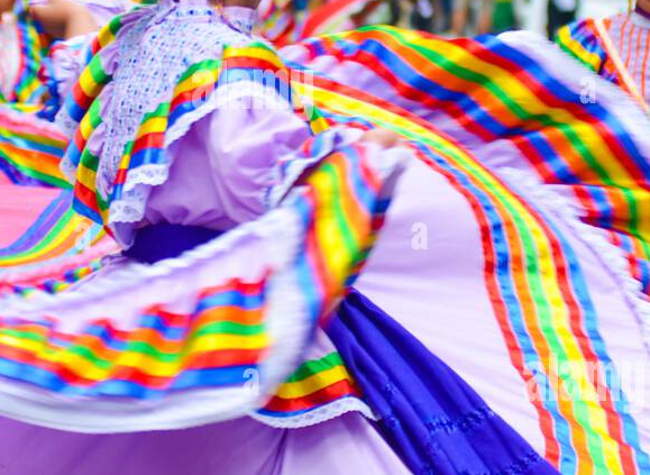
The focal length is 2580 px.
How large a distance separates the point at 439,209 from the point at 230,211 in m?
0.79

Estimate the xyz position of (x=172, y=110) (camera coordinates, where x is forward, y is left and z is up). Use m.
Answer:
(4.73, 0.28, 0.23)

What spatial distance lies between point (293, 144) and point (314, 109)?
0.48 m

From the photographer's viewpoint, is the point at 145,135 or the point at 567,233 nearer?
the point at 145,135

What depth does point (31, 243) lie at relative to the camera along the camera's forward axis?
291 inches

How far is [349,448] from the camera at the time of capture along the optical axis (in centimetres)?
472

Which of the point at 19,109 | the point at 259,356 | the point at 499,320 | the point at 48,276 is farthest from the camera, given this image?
the point at 19,109

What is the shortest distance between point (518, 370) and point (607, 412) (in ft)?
0.74

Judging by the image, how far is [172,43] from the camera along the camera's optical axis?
482 centimetres

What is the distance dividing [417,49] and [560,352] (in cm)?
100

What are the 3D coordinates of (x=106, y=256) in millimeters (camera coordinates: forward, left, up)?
(5326, 452, -40)

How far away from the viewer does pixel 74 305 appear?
457 cm

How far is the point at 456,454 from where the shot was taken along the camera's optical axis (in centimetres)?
479

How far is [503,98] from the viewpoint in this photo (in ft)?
19.4

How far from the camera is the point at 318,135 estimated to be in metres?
4.65

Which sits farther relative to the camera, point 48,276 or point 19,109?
point 19,109

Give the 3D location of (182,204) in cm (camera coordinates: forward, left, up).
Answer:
(476, 26, 6)

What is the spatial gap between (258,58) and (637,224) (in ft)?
4.85

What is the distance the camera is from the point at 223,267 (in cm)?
450

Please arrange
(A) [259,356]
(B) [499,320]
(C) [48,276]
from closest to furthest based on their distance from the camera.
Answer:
(A) [259,356] < (B) [499,320] < (C) [48,276]

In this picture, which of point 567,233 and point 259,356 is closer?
point 259,356

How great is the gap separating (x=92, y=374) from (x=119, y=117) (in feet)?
2.20

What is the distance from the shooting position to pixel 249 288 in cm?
445
